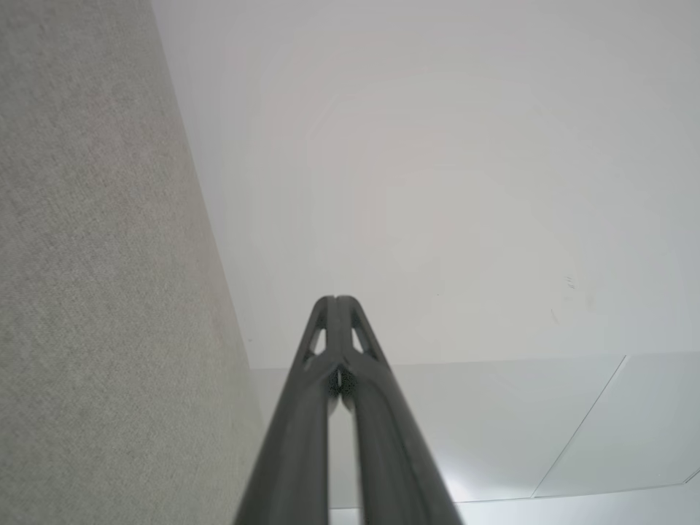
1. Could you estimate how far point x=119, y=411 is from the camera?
22.1 centimeters
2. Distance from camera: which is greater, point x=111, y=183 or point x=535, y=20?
point x=535, y=20
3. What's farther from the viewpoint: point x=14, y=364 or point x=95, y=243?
point x=95, y=243
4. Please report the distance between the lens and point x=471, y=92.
43.0 centimeters
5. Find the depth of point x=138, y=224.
24.9 centimeters
